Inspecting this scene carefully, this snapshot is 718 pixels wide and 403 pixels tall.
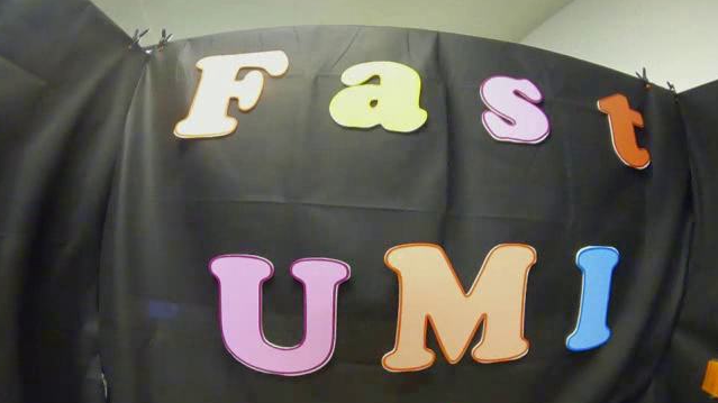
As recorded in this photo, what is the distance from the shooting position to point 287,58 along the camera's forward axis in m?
0.907

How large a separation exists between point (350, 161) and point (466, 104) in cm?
34.6

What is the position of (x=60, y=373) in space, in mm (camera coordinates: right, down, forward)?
(-663, 392, 493)

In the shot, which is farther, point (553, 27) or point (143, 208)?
point (553, 27)

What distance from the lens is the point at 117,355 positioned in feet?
2.122

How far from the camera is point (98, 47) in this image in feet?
2.502

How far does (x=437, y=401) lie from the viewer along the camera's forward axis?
2.187 feet

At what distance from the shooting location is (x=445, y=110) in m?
0.850

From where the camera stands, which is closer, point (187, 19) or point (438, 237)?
point (438, 237)

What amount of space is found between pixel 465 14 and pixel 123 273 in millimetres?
2376

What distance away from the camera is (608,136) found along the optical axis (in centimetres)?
85.4

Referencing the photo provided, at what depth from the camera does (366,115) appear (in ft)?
2.789

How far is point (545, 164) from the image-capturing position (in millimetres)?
819

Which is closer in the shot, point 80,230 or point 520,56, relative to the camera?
point 80,230

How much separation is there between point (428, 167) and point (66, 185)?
0.858 m

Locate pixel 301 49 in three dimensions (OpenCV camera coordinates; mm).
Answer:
(-153, -490, 922)

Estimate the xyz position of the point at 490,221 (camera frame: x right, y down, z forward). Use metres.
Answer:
(0.298, 0.045, 0.775)

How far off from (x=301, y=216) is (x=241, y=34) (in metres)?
0.705

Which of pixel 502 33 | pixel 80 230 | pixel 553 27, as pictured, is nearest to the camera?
pixel 80 230

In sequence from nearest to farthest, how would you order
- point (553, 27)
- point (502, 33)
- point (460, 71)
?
point (460, 71) < point (553, 27) < point (502, 33)

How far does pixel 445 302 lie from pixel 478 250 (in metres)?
0.149

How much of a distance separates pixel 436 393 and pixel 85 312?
2.807 ft

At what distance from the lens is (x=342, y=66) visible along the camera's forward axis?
90.2 centimetres
